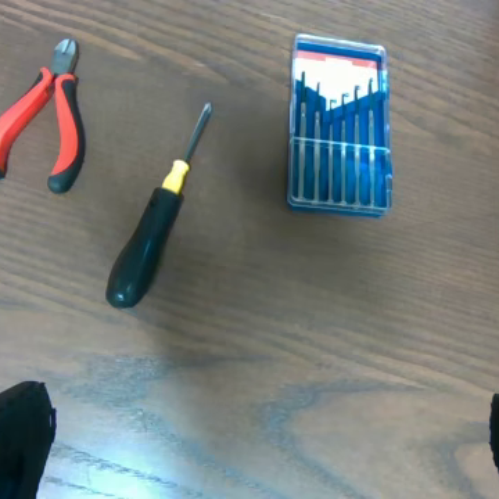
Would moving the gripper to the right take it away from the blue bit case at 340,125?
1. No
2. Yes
1
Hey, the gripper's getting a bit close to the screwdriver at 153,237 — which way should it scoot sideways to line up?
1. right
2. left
2
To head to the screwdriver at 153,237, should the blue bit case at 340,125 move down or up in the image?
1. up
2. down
2
